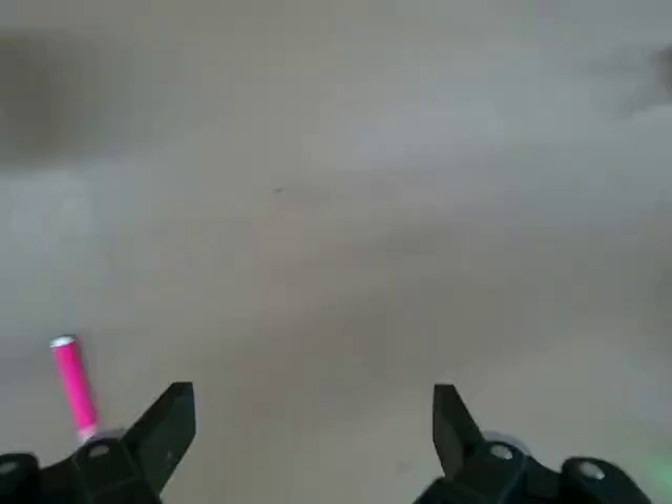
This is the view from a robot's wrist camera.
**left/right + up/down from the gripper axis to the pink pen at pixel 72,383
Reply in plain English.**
It's 26.3 centimeters left and 10.8 centimeters down in the gripper's frame.

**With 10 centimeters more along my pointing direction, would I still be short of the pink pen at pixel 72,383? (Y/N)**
Y

